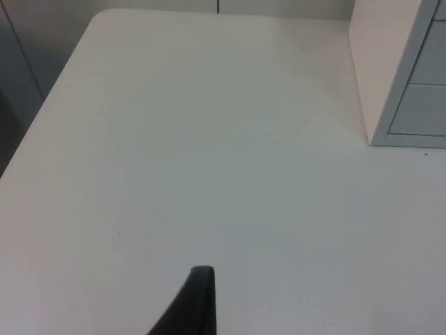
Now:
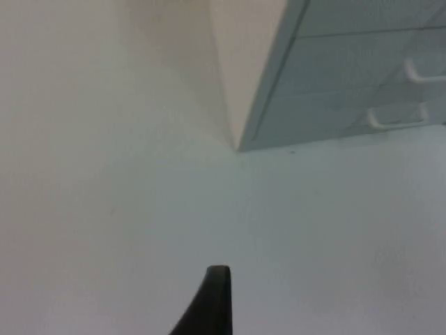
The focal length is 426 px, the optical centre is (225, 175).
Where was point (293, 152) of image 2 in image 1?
[425, 154]
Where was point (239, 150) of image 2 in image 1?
[372, 144]
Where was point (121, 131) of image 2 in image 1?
[267, 119]
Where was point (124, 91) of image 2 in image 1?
[274, 93]
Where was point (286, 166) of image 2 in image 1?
[417, 164]
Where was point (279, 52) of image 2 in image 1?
[423, 33]
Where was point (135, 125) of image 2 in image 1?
[279, 116]
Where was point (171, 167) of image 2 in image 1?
[306, 149]
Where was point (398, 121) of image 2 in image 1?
out of view
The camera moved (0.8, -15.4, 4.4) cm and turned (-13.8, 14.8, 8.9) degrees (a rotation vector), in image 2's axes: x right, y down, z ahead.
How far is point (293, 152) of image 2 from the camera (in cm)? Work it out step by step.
Same point in image 1: (425, 154)
Lens distortion: small
Without the rotation = (425, 154) rotated by (13.8, -14.8, -8.9) degrees = (296, 32)
Parallax in y = 32 - 152 = -120 px
Pixels from centre = 32 - 175 = -143 px
Depth = (focal length · move down - pixels from centre · move ahead) / parallax = (426 · (-15.4) - (-143) · 4.4) / (-120) = (-6560.4 - (-629.2)) / (-120) = -5931.2 / (-120) = 49.4 cm
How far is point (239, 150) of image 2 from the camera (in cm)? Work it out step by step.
Same point in image 1: (372, 144)
Lens distortion: small
Without the rotation = (372, 144) rotated by (13.8, -14.8, -8.9) degrees = (246, 27)
Parallax in y = 27 - 150 = -123 px
Pixels from centre = 27 - 175 = -148 px
Depth = (focal length · move down - pixels from centre · move ahead) / parallax = (426 · (-15.4) - (-148) · 4.4) / (-123) = (-6560.4 - (-651.2)) / (-123) = -5909.2 / (-123) = 48.0 cm
